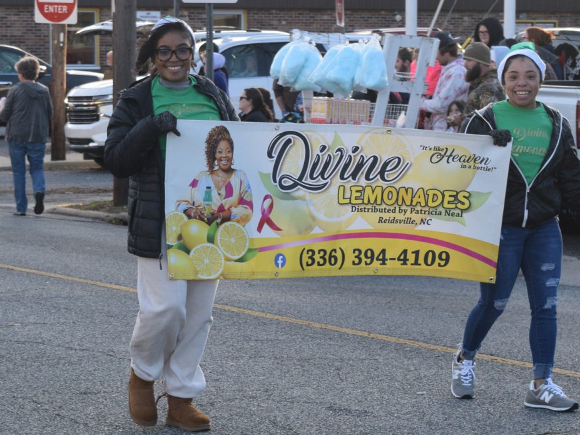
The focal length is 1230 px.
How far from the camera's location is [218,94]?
5553 millimetres

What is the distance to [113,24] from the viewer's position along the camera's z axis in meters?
14.2

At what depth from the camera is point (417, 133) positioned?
215 inches

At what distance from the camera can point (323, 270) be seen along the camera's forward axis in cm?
536

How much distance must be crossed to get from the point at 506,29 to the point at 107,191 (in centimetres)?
578

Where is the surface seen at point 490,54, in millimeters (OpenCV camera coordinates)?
(1694, -1379, 10559)

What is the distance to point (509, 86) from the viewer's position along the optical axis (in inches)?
239

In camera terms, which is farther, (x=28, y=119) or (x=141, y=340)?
(x=28, y=119)

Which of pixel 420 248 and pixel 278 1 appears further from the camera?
pixel 278 1

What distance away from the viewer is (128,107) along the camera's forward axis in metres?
5.44

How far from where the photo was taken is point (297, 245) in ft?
17.4

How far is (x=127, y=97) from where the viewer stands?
17.9 ft

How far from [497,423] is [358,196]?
1.38m

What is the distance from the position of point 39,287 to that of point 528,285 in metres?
4.39

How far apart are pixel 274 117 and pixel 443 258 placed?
8.13 metres

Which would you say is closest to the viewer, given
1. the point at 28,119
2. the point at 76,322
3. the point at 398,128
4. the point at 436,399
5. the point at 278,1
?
the point at 398,128

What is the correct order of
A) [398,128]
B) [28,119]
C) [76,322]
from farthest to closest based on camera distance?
1. [28,119]
2. [76,322]
3. [398,128]

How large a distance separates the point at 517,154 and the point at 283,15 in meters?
15.4

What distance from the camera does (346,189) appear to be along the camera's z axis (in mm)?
5337

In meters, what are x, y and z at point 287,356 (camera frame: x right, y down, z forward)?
(-0.02, 0.81, 7.23)

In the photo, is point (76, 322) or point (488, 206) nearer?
point (488, 206)

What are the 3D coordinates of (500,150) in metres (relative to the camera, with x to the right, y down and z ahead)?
(0.96, -0.31, 5.71)

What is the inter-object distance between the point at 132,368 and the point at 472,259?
1623 mm
